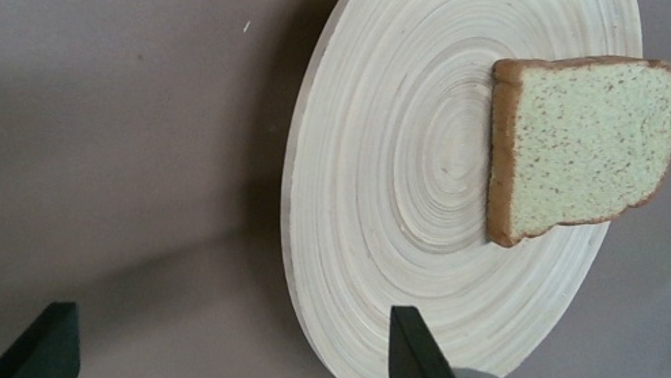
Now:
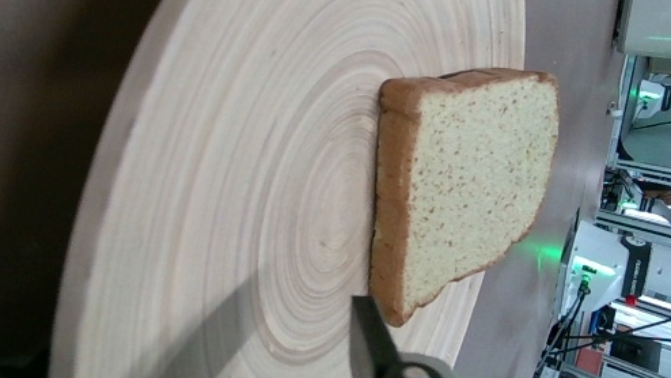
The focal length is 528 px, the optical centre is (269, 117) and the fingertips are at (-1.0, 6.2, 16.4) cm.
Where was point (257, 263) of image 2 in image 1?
[393, 165]
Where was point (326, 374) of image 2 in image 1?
[447, 269]
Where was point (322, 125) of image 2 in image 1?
[443, 85]
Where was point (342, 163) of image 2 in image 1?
[461, 115]
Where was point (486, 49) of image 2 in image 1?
[600, 40]
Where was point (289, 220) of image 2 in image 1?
[417, 145]
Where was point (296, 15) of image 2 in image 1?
[418, 10]
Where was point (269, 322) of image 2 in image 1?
[401, 209]
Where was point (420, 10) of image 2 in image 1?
[527, 8]
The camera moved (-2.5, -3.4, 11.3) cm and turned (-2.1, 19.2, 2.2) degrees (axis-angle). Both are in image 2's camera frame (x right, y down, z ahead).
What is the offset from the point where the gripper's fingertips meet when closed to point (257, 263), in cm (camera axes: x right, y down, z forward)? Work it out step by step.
In image 1: (393, 165)
Lens distortion: small
With the camera's turn undone = (393, 165) rotated by (2.1, -19.2, -2.2) degrees = (215, 143)
Shift in y = 143 - 263 = -120 px
Pixels from centre = 143 - 117 = 26 px
Depth = (focal length * move down - pixels from centre * move ahead) / shift = (528 * (-3.4) - 26 * 11.3) / (-120) = (-1795.2 - 293.8) / (-120) = -2089 / (-120) = 17.4 cm
Right of the camera = (x - centre x) * depth / focal length = (257 - 269) * 17.4 / 528 = -0.4 cm
Down from the camera = (y - centre y) * depth / focal length = (263 - 117) * 17.4 / 528 = 4.8 cm
Offset = (right, down, depth) - fingertips = (-0.4, 4.8, 17.4) - (-1.0, 6.2, 16.4) = (0.6, -1.4, 1.0) cm
Between the fingers? maybe
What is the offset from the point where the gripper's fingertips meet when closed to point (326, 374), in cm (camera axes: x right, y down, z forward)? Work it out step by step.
In image 1: (447, 269)
Lens distortion: small
With the camera's turn undone = (447, 269) rotated by (2.1, -19.2, -2.2) degrees = (268, 237)
Shift in y = 237 - 374 = -137 px
Pixels from centre = 237 - 117 = 120 px
Depth = (focal length * move down - pixels from centre * move ahead) / shift = (528 * (-3.4) - 120 * 11.3) / (-137) = (-1795.2 - 1356) / (-137) = -3151.2 / (-137) = 23.0 cm
Right of the camera = (x - centre x) * depth / focal length = (326 - 269) * 23.0 / 528 = 2.5 cm
Down from the camera = (y - centre y) * depth / focal length = (374 - 117) * 23.0 / 528 = 11.2 cm
Offset = (right, down, depth) - fingertips = (2.5, 11.2, 23.0) - (-1.0, 6.2, 16.4) = (3.5, 5.0, 6.6) cm
Between the fingers? no
